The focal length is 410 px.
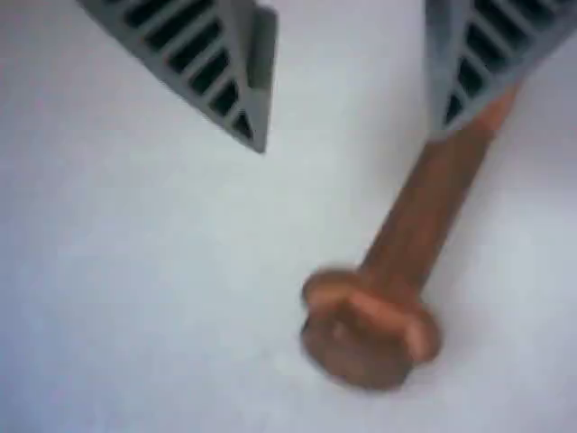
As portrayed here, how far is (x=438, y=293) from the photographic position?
183 millimetres

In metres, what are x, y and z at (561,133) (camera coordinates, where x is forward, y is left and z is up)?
(0.152, -0.104, 0.029)

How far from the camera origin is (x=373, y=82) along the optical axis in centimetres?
13.8

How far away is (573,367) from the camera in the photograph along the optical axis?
0.208 meters

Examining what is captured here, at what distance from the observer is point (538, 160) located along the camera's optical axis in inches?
6.16

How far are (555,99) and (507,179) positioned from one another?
32 millimetres

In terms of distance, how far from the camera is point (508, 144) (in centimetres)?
15.3

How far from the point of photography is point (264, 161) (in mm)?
148

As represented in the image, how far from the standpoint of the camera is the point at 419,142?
149 mm

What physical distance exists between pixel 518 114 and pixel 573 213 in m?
0.055

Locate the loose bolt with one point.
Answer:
[388,271]

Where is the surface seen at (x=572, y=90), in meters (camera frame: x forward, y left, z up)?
(0.145, -0.104, 0.043)

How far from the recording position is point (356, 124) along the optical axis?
0.144 meters
